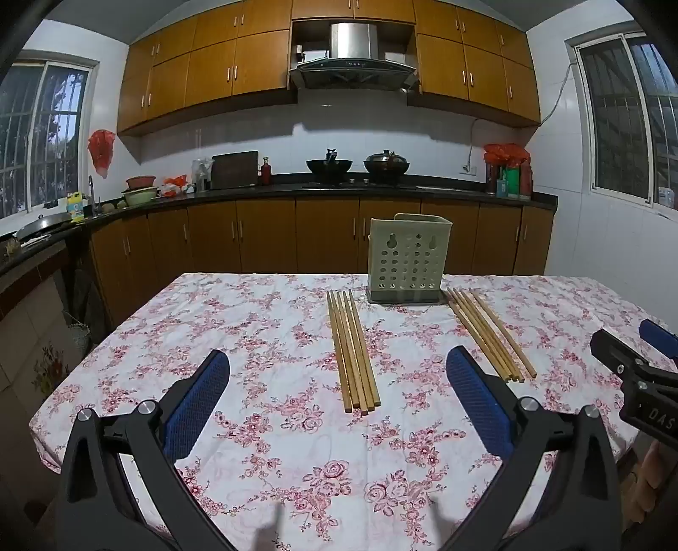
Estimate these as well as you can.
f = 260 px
**How far is the spot at (341, 261) from me, looking through this camera?**
1.65 m

**Estimate the camera's range to the spot at (490, 87).**
1.36 m

**Roughly how far is the spot at (300, 378) from the spot at (534, 353) in the actual scene?**
0.33 m

**Depth estimate for the spot at (330, 167), please.**
1.60 m

**For the spot at (485, 133) and the spot at (300, 378), which is farther from the camera?**
The spot at (485, 133)

**What distance separates the spot at (534, 353) from the camera?**
0.29 m

**is the spot at (497, 262) further away than 0.7 m from cam**
Yep

**Judging from the image, how far is the spot at (497, 262) from the spot at (485, 133)?**
1.21 m

